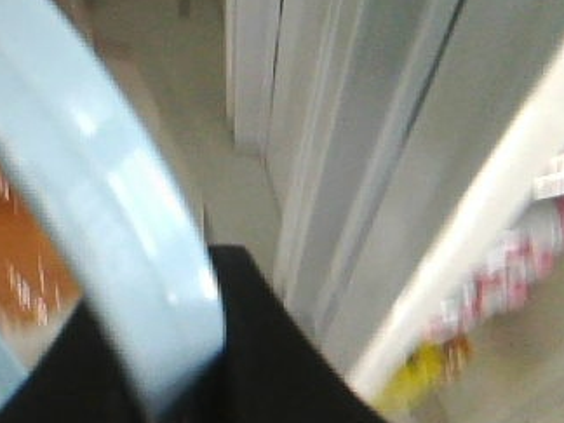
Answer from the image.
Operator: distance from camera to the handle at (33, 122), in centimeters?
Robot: Roughly 7.7 centimeters
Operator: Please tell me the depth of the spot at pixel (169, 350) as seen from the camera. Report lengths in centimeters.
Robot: Roughly 8.7 centimeters
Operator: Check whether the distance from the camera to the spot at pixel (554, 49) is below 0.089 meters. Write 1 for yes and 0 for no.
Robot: 0
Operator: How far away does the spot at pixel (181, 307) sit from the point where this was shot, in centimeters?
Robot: Roughly 8.7 centimeters
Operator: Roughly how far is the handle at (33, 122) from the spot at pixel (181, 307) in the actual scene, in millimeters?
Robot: Roughly 24 millimeters
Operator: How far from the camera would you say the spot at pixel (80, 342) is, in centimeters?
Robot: Roughly 9.0 centimeters
